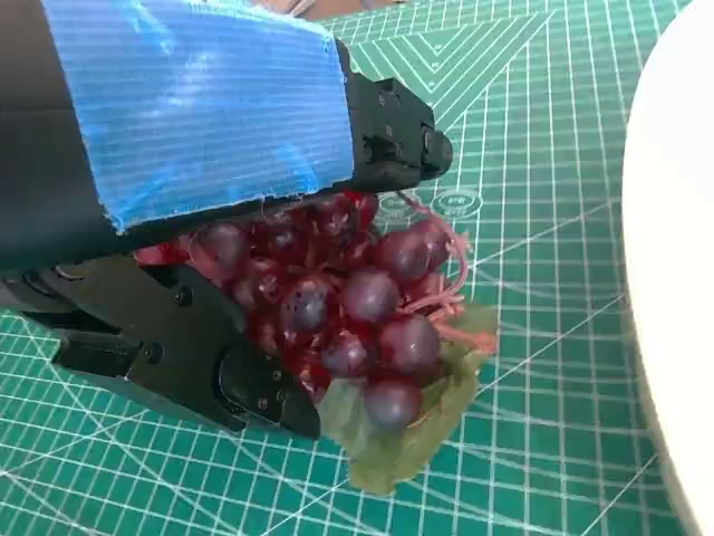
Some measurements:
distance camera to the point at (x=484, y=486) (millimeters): 126
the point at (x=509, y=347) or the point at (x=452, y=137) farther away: point at (x=452, y=137)
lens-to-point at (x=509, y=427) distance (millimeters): 134
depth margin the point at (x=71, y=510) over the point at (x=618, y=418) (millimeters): 31
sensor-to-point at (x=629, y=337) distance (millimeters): 139
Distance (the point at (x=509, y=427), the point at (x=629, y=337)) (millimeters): 49
